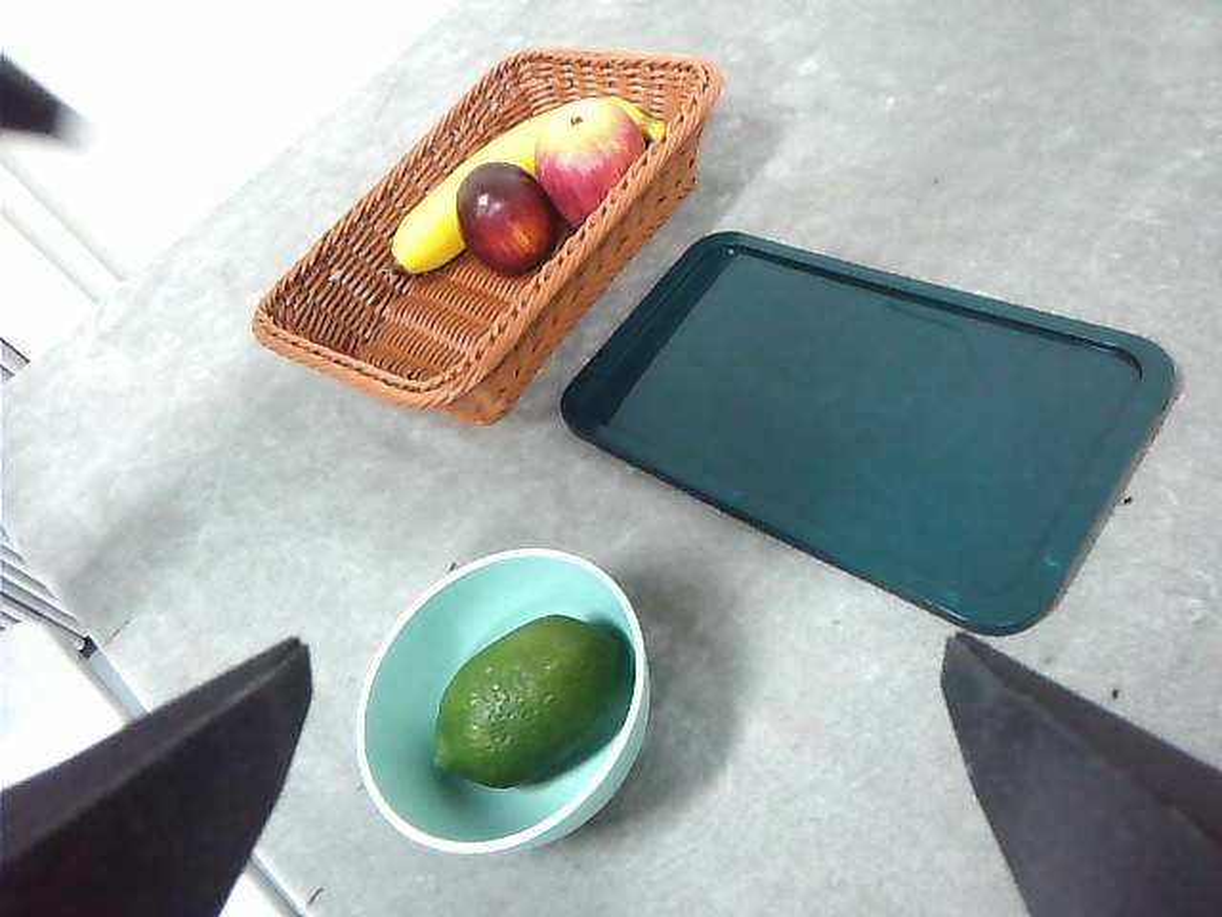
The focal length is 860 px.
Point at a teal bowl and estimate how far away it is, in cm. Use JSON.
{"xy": [411, 805], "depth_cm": 32.7}
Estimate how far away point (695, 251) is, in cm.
52.3
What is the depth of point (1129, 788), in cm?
8.2
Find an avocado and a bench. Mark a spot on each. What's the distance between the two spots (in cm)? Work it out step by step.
Avocado: at (537, 698), depth ≈ 33.7 cm
Bench: at (898, 115), depth ≈ 55.2 cm
Gap in the image plane ≈ 37.5 cm
Depth gap = 55.2 − 33.7 = 21.5 cm
Distance = √(gap in the image plane² + depth gap²) = √(37.5² + 21.5²) = 43.2 cm
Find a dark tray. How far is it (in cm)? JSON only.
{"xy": [888, 409], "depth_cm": 41.7}
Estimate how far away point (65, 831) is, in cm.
7.7
